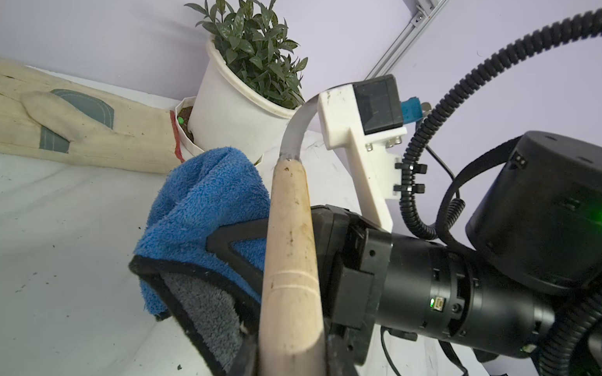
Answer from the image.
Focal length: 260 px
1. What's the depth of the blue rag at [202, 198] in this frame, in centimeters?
Maybe 16.0 centimeters.
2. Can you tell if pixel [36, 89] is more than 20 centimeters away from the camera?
Yes.
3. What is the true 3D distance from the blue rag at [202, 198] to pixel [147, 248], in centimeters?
Roughly 4.2 centimeters in a straight line.
